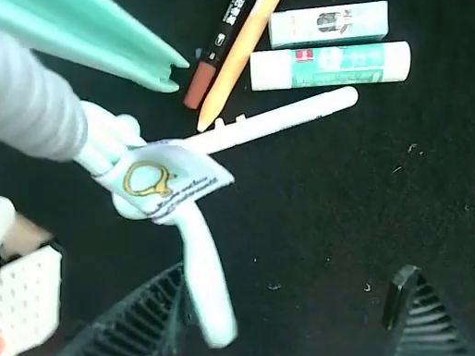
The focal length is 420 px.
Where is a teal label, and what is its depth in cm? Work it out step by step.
Location: (332, 65)
Opposite edges: (292, 69), (384, 62)
Apparent size = √((384 - 292)² + (69 - 62)²) = 92 px
Physical size ≈ 5.0 cm
Depth = focal length · physical size / apparent size = 420 · 5.0 / 92 = 22.8 cm
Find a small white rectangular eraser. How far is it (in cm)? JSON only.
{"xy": [327, 23], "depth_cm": 23.1}
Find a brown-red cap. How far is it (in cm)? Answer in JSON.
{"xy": [199, 85], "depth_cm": 24.1}
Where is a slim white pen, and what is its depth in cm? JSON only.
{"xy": [286, 118], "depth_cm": 23.1}
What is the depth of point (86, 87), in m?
0.25
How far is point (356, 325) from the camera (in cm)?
25.9
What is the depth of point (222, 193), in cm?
25.5
